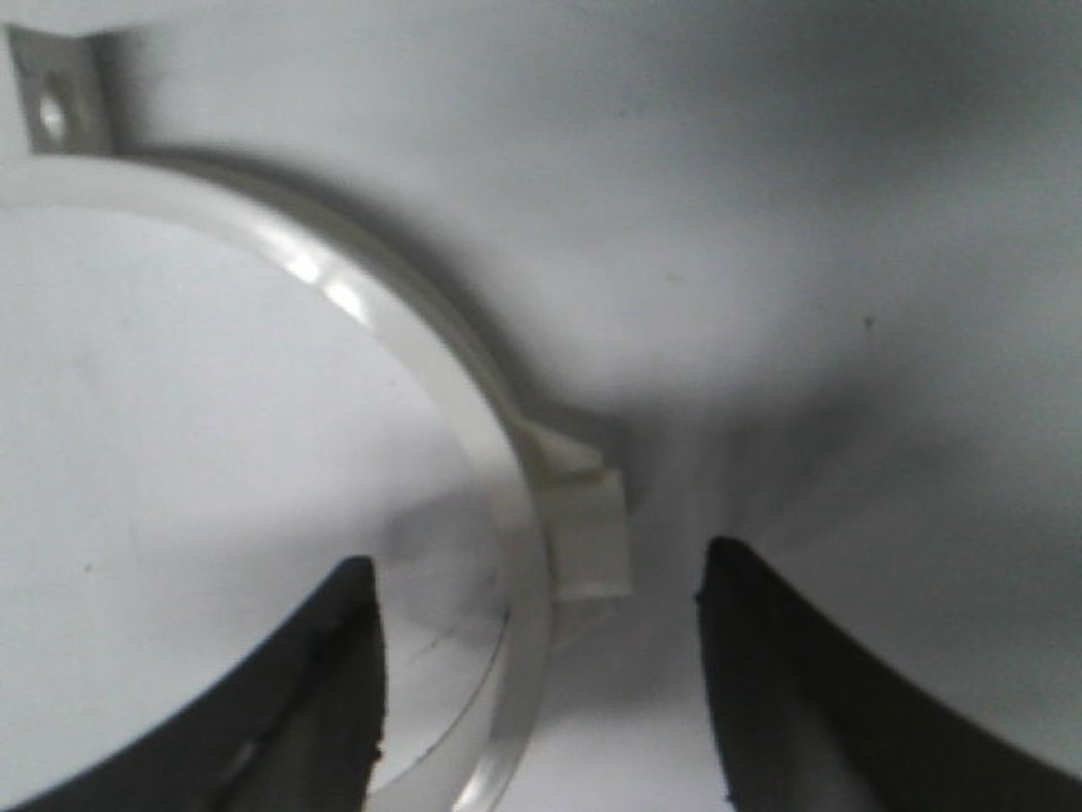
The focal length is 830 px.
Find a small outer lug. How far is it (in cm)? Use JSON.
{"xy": [51, 92], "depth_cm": 11.2}
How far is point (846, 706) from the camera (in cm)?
7.5
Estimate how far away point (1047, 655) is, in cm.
14.2
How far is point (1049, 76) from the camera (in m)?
0.121
